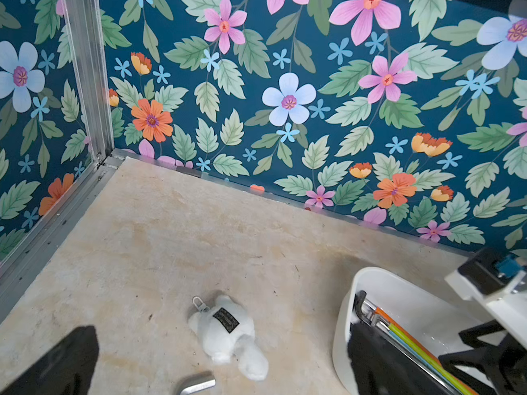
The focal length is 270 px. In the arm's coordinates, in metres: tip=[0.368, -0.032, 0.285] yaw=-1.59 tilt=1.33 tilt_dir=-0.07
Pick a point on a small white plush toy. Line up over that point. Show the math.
Small white plush toy: pixel (227, 332)
Where the gripper would land: below the image
Error right in the image ≈ 0.043 m
Error up in the image ≈ 0.098 m
Image right, in the arm's axes = (cos(yaw), sin(yaw)) = (cos(-1.59), sin(-1.59)) = (-0.019, -1.000)
Image up, in the arm's axes = (-sin(yaw), cos(yaw)) = (1.000, -0.019)
Move = error right × image right + error up × image up = 0.043 × (-0.019, -1.000) + 0.098 × (1.000, -0.019) = (0.097, -0.045) m
Goal = tip + move = (0.368, -0.032) + (0.097, -0.045) = (0.465, -0.077) m
Length of the move = √(0.097² + (-0.045)²) = 0.107 m
Lined up before moving (within 0.02 m)? 0.107 ≥ 0.02, so no
